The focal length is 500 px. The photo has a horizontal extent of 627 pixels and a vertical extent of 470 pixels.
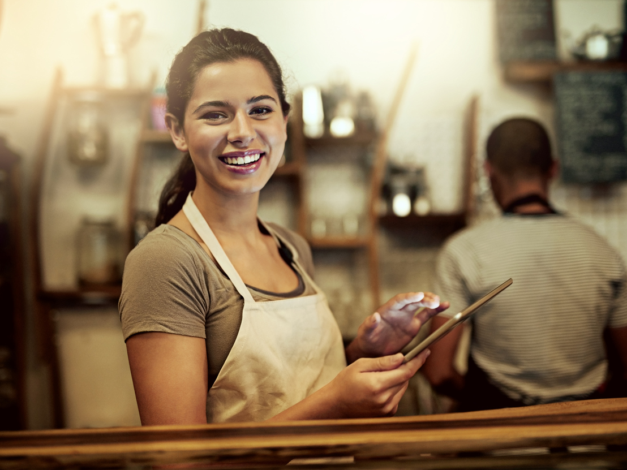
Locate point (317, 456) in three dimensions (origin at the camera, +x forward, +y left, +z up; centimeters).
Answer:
(54, 0, -24)

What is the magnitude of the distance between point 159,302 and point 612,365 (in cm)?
175

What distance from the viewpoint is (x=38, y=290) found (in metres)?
2.74

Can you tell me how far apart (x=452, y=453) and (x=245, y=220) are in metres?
0.60

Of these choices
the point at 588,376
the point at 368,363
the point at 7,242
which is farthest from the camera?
the point at 7,242

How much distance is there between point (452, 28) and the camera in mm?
3022

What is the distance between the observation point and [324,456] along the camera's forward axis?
538 millimetres

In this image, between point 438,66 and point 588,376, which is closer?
point 588,376

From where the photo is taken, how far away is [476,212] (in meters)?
2.97

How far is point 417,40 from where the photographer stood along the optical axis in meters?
2.96

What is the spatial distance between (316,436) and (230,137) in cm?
50

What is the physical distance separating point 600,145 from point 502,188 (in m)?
1.54

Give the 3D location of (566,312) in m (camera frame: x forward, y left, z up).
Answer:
(1.57, -0.80, -0.25)

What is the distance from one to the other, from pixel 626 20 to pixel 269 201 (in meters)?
2.37

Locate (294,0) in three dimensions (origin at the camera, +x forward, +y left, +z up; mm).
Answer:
(2910, 111, 1375)

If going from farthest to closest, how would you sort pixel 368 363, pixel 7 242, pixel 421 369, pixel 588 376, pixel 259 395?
pixel 7 242, pixel 421 369, pixel 588 376, pixel 259 395, pixel 368 363

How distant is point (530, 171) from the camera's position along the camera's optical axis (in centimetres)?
171

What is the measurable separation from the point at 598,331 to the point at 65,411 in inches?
109

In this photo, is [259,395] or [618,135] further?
[618,135]

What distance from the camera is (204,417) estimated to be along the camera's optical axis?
782 millimetres

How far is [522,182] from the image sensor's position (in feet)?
5.65

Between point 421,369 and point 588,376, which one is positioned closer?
point 588,376

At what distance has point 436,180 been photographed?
9.93ft
